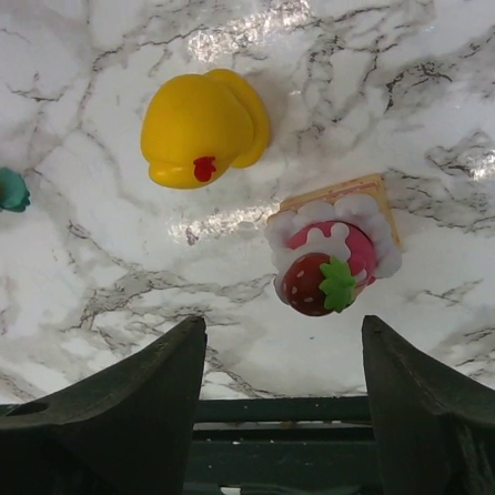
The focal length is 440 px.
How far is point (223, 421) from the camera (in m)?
0.29
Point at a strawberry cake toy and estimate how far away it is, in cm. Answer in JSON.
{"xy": [333, 235], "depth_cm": 15.5}
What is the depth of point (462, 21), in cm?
15.6
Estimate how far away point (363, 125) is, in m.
0.18
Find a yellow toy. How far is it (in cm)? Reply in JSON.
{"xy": [206, 127], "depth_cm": 14.5}
